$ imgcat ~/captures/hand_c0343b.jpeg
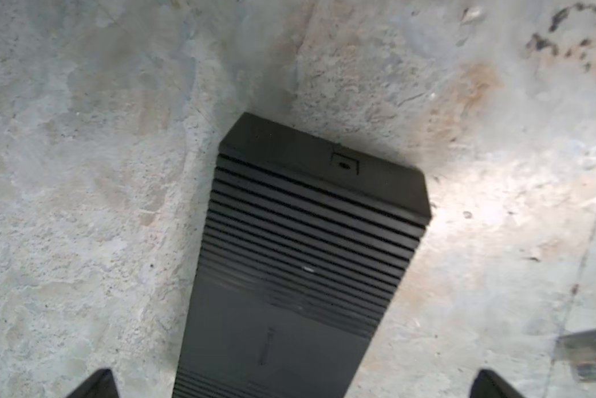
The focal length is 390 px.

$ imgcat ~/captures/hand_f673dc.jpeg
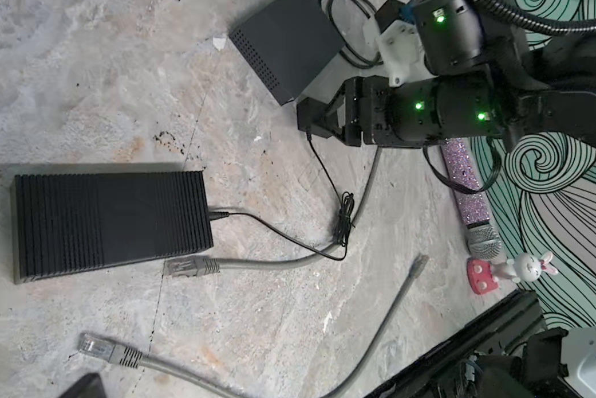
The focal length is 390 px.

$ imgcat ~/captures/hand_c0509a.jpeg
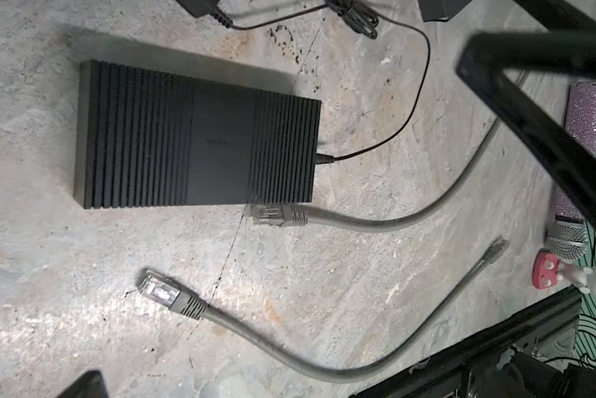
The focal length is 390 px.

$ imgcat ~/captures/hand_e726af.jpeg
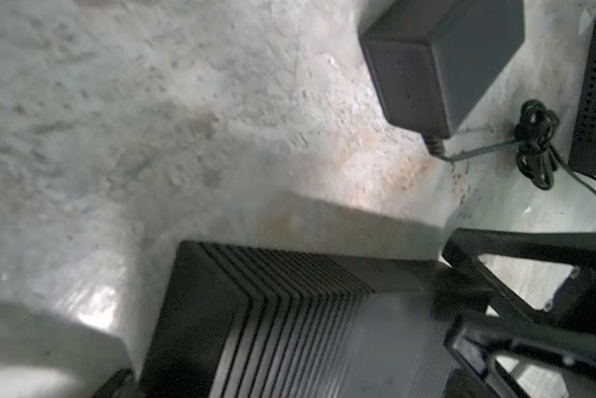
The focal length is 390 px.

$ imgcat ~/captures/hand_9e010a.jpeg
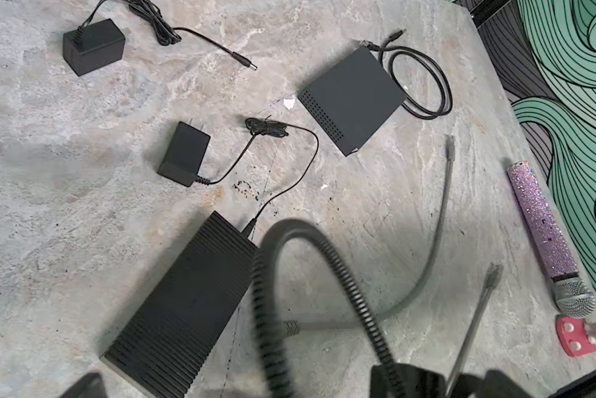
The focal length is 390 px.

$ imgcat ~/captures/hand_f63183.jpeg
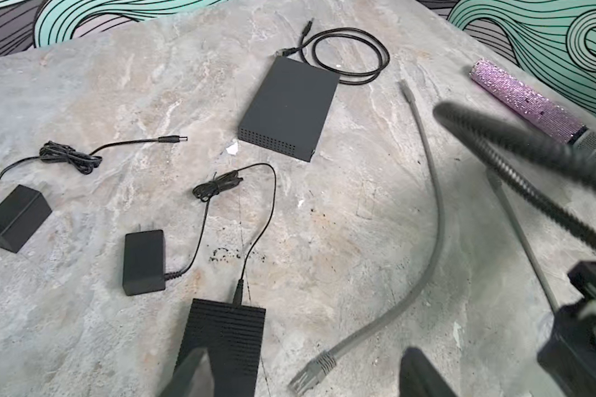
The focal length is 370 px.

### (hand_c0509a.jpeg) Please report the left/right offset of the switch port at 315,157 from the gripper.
Right by 1.9 cm.

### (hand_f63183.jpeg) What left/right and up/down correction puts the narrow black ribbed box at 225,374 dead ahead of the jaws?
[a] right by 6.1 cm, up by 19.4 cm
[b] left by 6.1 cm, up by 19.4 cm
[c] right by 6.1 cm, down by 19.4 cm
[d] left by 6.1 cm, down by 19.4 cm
[d]

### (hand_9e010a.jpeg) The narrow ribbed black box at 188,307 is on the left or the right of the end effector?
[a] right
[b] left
[b]

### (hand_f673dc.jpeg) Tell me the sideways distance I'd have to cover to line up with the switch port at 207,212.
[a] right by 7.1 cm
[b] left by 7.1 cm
[b]

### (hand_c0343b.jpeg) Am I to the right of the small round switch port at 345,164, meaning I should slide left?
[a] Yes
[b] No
[b]

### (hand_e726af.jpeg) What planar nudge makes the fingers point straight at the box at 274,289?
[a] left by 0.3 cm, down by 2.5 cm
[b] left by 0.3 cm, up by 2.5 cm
[b]

